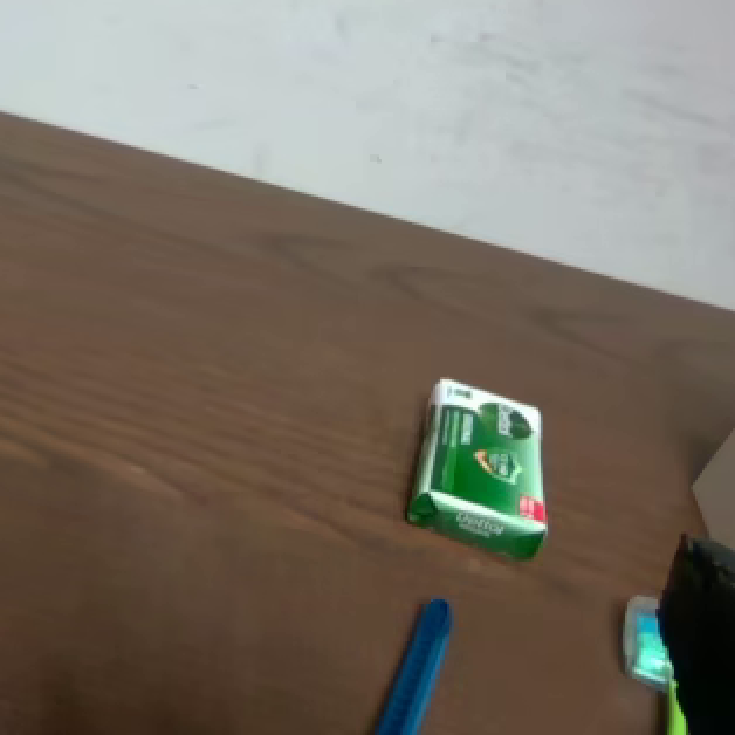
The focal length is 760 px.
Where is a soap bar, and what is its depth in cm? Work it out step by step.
Location: (476, 492)
Edge pixels: (421, 449), (541, 489)
Size in the image = √((541 − 421)² + (489 − 449)²) = 126 px
Physical size ≈ 5.6 cm
Depth = focal length × physical size ÷ size in the image = 760 × 5.6 ÷ 126 = 33.8 cm
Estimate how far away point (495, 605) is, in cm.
31.4
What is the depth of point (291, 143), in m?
0.60
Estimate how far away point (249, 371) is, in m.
0.41
